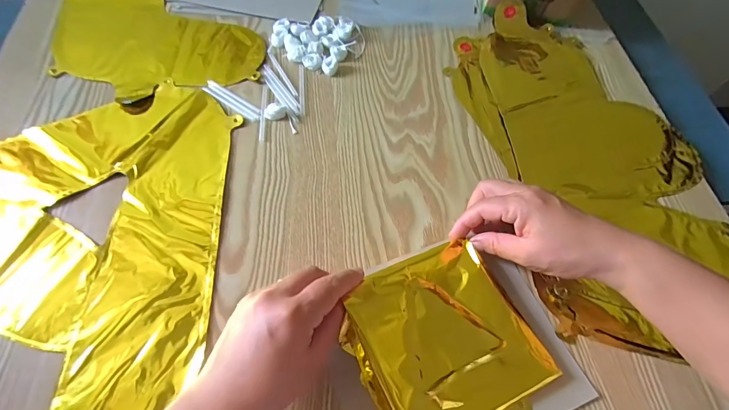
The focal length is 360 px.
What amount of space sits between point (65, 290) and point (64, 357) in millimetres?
58

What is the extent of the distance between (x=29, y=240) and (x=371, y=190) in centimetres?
32.6

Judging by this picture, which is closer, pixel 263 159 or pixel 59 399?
pixel 59 399

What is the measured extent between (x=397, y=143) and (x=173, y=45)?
1.060ft

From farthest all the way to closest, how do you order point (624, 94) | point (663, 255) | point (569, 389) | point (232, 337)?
point (624, 94) > point (569, 389) > point (663, 255) > point (232, 337)

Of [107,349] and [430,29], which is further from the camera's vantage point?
[430,29]

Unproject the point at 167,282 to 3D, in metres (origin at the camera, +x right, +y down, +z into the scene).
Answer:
(-0.176, 0.069, 0.326)

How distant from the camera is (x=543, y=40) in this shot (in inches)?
19.50

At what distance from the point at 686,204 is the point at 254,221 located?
1.479 ft

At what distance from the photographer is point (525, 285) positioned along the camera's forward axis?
333 mm

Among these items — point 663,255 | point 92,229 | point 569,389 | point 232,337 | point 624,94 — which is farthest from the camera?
point 624,94

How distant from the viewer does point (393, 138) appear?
1.349ft

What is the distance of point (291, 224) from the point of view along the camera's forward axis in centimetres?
35.6

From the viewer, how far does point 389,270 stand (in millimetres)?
309

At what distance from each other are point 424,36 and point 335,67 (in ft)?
0.469

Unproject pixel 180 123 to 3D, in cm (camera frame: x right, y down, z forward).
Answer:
(-20.8, -9.2, 41.0)

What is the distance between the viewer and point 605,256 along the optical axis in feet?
0.880

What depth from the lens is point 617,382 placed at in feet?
0.973

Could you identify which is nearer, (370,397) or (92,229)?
(370,397)

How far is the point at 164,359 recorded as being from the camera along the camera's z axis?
293 millimetres

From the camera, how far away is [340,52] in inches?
18.40

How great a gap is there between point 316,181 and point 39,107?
0.337m

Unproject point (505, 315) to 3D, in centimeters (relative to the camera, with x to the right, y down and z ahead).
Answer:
(11.8, 9.3, 30.3)
